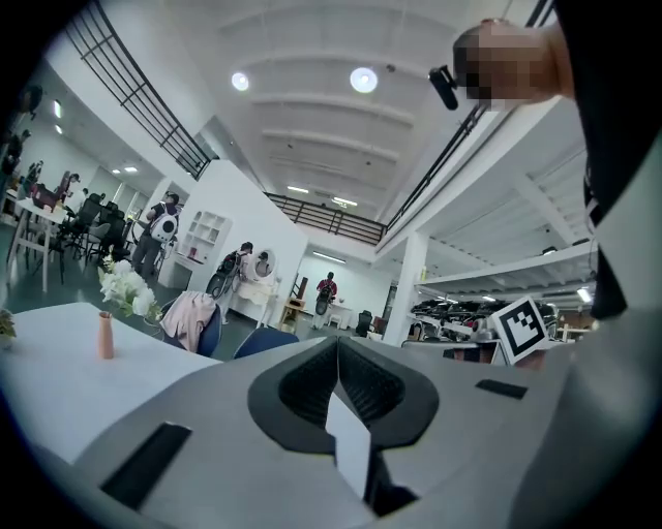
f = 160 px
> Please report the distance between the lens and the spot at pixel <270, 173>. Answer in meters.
Roughly 6.234 meters.
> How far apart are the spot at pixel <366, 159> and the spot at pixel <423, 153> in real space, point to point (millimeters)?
Roughly 2077 millimeters.
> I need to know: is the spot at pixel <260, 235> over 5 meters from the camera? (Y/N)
N.
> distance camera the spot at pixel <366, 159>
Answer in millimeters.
Roughly 4964 millimeters.
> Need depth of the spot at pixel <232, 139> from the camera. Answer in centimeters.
Roughly 381.5 centimeters.
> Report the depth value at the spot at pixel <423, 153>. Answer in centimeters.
Roughly 351.4 centimeters.
